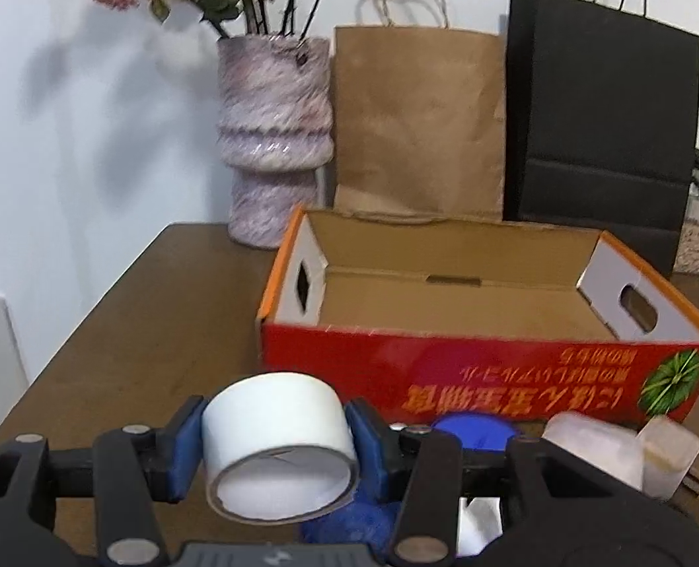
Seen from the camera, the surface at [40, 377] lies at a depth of 31.0 cm.
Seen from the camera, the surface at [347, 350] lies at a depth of 27.9 cm.
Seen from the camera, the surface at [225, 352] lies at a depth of 36.7 cm.
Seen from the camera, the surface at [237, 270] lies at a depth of 50.7 cm.
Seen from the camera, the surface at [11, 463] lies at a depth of 7.6 cm.
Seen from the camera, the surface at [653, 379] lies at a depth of 29.2 cm.
